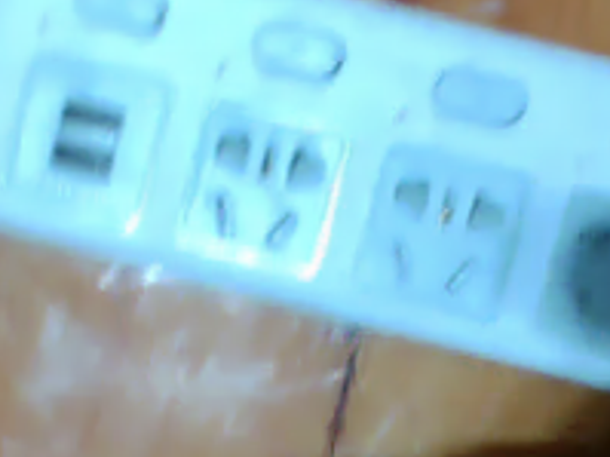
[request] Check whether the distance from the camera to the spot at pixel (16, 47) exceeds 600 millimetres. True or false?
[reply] false
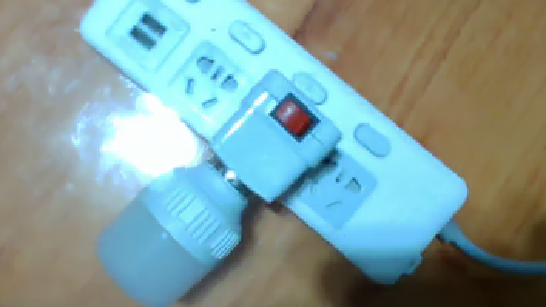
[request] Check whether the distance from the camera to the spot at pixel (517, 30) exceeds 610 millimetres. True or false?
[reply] false
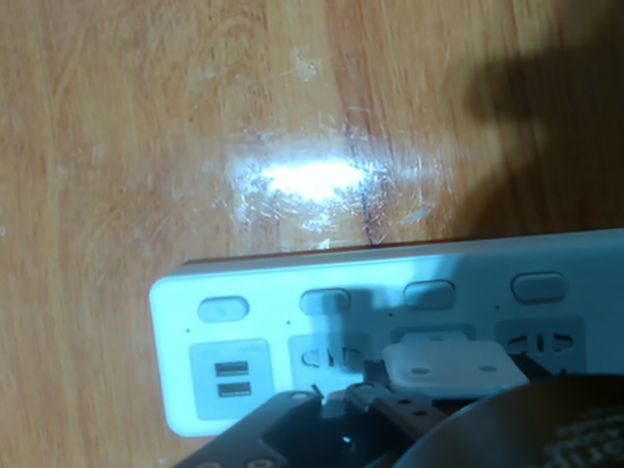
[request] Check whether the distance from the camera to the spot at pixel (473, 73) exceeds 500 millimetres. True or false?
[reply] false
